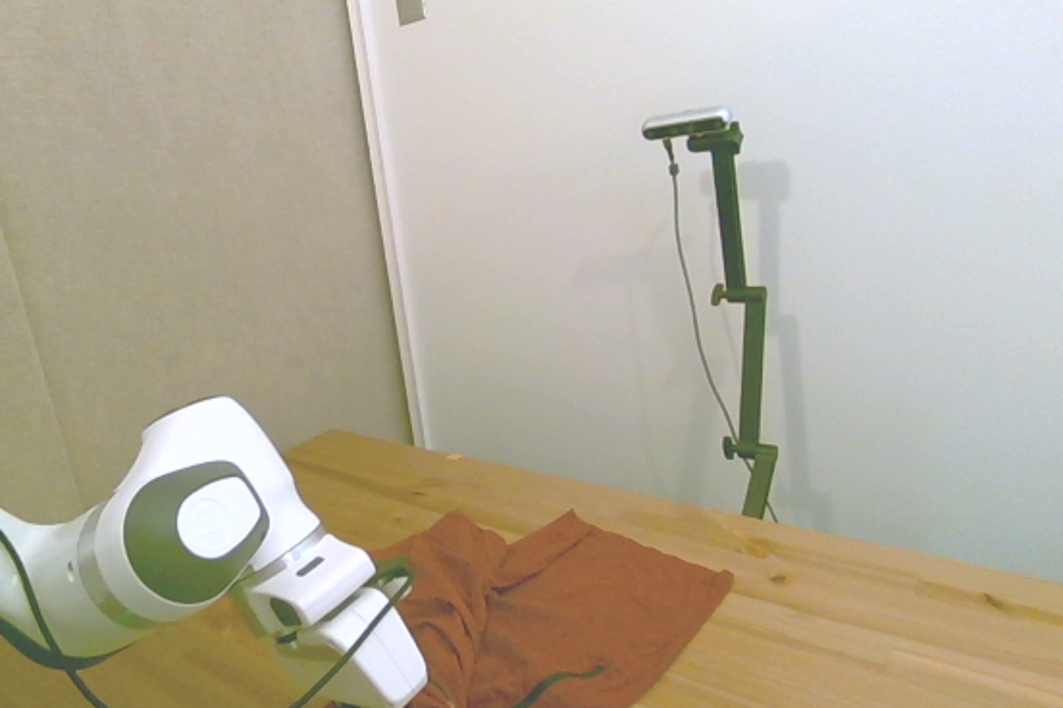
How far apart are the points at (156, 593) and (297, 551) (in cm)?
11.7
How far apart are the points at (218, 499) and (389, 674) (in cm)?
16.3
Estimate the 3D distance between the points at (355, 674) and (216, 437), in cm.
19.2
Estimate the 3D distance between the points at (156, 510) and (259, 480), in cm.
9.7
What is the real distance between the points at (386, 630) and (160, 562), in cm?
15.6
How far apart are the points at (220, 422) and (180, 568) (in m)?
0.123
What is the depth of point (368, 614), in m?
0.512
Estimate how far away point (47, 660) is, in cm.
50.5
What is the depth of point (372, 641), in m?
0.504
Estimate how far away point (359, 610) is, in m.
0.513
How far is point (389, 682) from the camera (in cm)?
49.9
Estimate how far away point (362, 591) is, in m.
0.529
